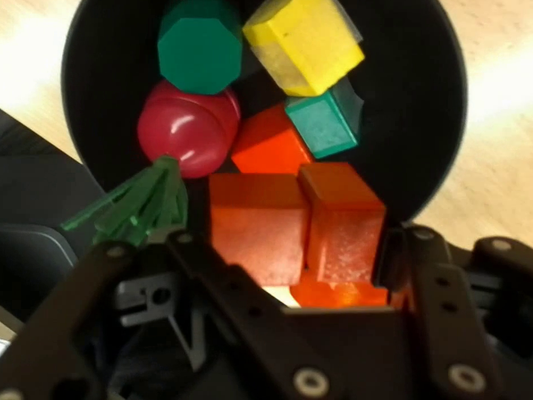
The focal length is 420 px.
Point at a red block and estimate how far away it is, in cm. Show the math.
Pixel: (258, 210)
Endpoints: (211, 229), (306, 229)
Apparent size = 306 - 211 = 95 px
Real size ≈ 3.2 cm
Distance = focal length * real size / apparent size = 420 * 3.2 / 95 = 14.1 cm
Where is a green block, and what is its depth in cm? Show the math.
Pixel: (200, 34)
Endpoints: (157, 44), (242, 44)
Apparent size = 242 - 157 = 85 px
Real size ≈ 3.9 cm
Distance = focal length * real size / apparent size = 420 * 3.9 / 85 = 19.3 cm
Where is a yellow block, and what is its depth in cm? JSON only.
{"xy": [306, 49], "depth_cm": 17.9}
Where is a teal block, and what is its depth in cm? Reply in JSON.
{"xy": [323, 115], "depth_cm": 19.7}
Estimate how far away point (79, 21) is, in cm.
18.1
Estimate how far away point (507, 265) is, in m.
0.108
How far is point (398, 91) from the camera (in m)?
0.192
